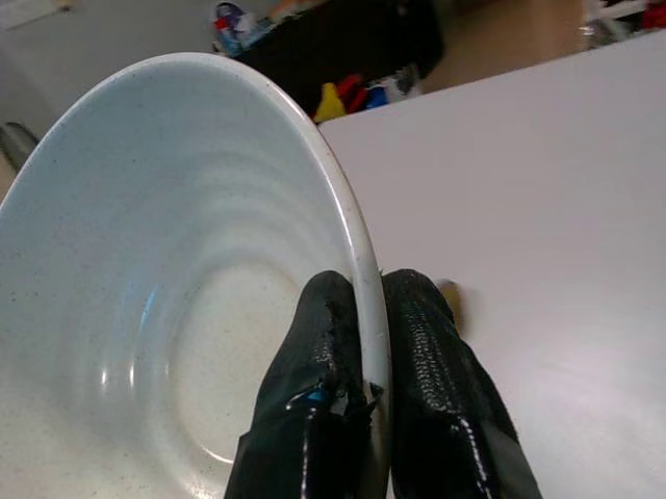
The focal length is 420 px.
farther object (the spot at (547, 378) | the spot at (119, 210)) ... spot at (547, 378)
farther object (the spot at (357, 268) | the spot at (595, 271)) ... spot at (595, 271)
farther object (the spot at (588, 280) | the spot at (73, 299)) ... spot at (588, 280)
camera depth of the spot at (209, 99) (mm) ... 113
